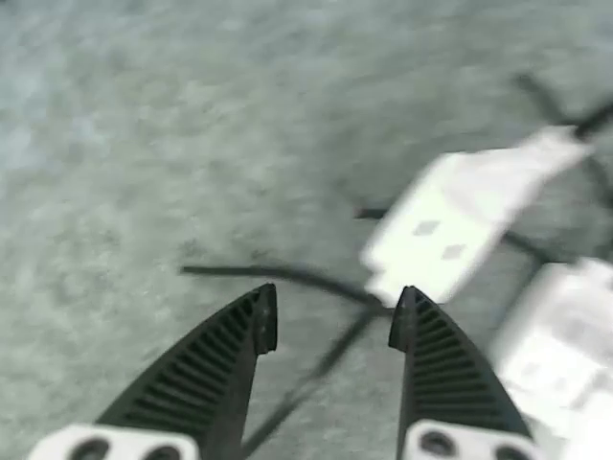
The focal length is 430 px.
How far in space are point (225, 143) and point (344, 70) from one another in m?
0.05

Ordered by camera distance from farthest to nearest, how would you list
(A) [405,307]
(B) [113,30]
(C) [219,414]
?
(B) [113,30] → (A) [405,307] → (C) [219,414]

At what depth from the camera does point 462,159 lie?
14.5cm

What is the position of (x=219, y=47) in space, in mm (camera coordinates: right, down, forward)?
(-35, -66, 155)

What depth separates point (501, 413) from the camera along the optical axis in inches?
3.24

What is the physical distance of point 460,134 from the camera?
6.54 inches

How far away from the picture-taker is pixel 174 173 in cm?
16.3

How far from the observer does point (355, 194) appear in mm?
168

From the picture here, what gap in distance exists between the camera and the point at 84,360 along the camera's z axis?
0.18m

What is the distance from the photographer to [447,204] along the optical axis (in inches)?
5.65

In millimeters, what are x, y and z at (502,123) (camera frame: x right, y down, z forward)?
(71, -41, 166)

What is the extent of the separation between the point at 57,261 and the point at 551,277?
190mm

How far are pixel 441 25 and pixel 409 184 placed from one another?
0.06 m

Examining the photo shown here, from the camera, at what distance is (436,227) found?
14.5cm

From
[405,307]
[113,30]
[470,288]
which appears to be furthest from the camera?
[470,288]

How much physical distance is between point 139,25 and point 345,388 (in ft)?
0.53

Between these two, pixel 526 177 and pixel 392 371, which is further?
pixel 392 371

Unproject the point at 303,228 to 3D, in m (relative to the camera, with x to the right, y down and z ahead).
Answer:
(-0.005, -0.001, 0.170)

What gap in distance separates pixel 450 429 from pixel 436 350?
1.04 inches

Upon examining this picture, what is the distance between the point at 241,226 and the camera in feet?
0.55

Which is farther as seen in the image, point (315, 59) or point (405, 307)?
point (315, 59)

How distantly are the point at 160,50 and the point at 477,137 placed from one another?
121 millimetres

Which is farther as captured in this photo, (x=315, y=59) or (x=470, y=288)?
(x=470, y=288)
